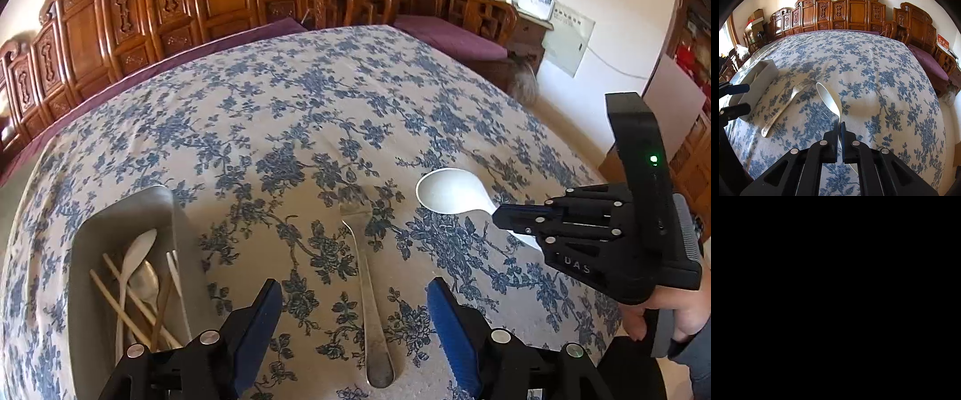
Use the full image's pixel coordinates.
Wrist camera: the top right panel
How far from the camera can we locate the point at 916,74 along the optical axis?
0.744 ft

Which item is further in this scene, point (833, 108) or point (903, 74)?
point (903, 74)

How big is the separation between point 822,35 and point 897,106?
56.7 cm

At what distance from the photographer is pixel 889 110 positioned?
6.40 inches

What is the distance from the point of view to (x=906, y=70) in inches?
9.35

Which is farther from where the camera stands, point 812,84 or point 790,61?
point 790,61

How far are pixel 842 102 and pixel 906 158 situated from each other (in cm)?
16.4

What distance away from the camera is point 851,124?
0.15 m

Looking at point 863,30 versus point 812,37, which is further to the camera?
point 863,30

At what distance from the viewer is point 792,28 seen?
3.373 ft

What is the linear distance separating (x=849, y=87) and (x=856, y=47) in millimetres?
229

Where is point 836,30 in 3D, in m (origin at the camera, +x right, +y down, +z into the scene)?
(-0.040, -0.902, 0.914)

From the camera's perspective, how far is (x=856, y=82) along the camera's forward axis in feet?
0.68

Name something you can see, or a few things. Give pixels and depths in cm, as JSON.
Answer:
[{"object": "tray", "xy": [763, 78], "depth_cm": 19.4}, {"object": "white plastic rice spoon", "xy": [830, 99], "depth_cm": 15.2}]

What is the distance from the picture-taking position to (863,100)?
179 mm

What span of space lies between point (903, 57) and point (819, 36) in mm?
463

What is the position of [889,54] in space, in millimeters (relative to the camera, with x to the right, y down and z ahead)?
(198, -189, 296)

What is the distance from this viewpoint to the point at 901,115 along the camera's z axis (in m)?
0.15
